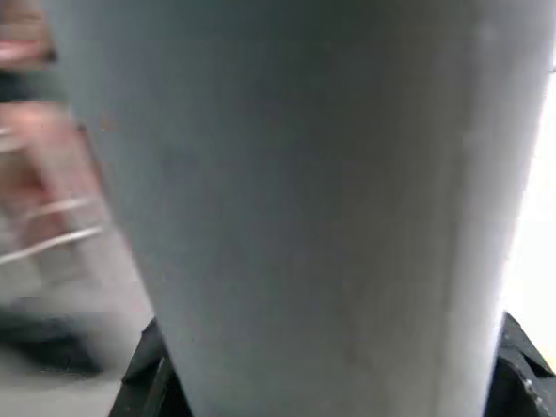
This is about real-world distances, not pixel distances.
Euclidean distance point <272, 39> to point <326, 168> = 1.5cm
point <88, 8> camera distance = 4.4cm
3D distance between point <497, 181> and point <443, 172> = 0.9cm
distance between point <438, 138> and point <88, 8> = 4.3cm
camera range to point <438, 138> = 4.3cm
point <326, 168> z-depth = 4.3cm
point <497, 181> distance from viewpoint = 4.8cm
